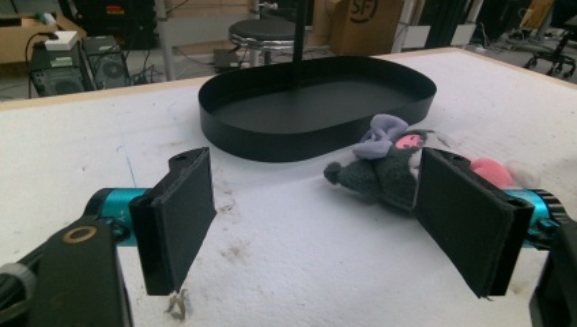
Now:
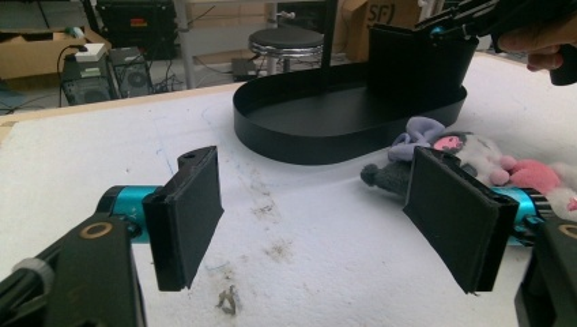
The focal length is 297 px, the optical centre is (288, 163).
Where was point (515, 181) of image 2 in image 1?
hidden
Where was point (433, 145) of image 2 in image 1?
[395, 143]
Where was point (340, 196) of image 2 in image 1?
[304, 195]
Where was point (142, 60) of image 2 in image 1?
[118, 50]
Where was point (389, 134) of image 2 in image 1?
[358, 131]
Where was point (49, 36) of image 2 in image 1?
[17, 22]
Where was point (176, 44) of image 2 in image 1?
[155, 33]
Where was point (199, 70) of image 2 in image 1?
[179, 61]
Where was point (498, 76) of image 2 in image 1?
[470, 73]
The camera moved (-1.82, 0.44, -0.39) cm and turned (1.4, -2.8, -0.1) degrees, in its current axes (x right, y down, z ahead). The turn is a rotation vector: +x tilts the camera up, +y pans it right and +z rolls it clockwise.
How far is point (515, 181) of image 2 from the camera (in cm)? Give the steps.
Match in image 1: hidden, so can't triangulate
Depth by eye ~ 18.7 cm
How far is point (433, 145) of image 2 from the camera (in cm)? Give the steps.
Match in image 1: (395, 143)
Lens distortion: small
Corrected for the turn = (395, 143) rotated by (-1.4, 2.8, 0.1) degrees = (412, 150)
Parallax in x = 412 - 433 = -21 px
Pixels from centre = 412 - 288 = 124 px
Depth = (focal length * move right - pixels from centre * move ahead) / parallax = (297 * (-1.82) - 124 * (-0.39)) / (-21) = (-540.54 - (-48.36)) / (-21) = -492.18 / (-21) = 23.4 cm
